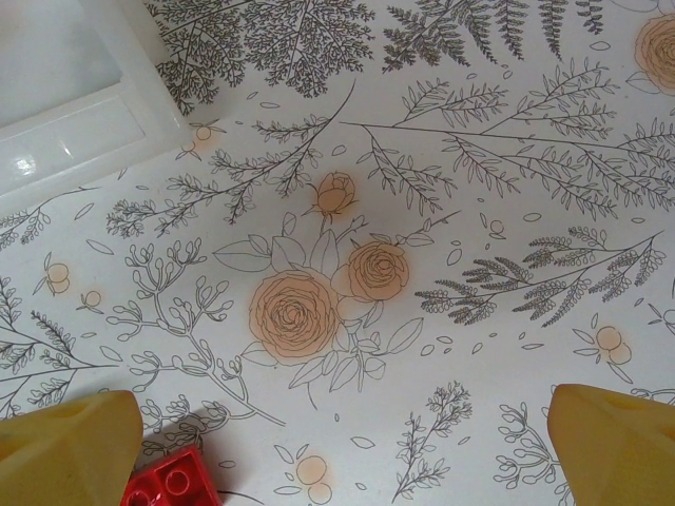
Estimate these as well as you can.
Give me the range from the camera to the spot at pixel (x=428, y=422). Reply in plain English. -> Roughly 17.4 centimetres.
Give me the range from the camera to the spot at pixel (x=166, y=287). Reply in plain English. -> Roughly 18.2 centimetres.
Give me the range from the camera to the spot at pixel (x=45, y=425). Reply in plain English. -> Roughly 7.3 centimetres.
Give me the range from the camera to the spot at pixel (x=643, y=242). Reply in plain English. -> Roughly 18.2 centimetres.
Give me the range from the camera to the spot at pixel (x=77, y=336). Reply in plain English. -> Roughly 18.0 centimetres.
